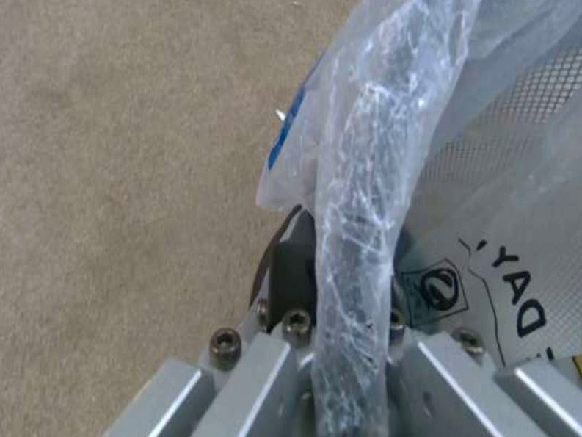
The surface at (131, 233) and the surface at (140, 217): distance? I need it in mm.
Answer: 18 mm
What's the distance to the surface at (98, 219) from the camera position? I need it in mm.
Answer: 425 mm
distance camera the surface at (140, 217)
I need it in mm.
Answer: 431 mm
